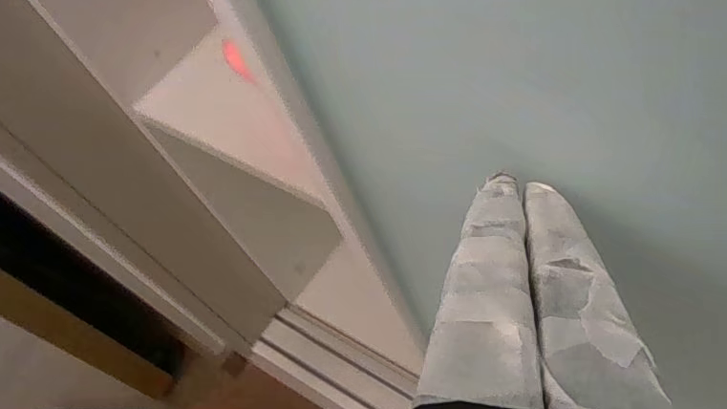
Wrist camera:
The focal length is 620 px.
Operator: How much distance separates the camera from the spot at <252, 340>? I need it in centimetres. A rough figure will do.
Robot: 106 centimetres
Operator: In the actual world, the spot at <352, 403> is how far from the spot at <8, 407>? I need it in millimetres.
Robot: 669 millimetres
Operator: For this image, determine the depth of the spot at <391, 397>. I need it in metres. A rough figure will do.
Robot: 0.94 metres
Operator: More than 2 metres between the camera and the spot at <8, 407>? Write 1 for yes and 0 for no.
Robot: 0
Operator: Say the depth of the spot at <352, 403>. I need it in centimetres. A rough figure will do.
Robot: 95 centimetres
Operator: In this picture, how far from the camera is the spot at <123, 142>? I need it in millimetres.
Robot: 740 millimetres
